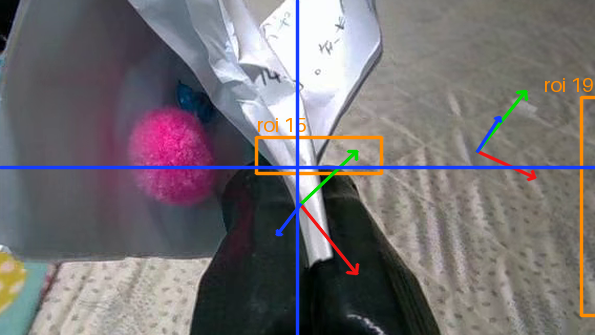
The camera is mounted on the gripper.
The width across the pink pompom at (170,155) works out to 20 millimetres.
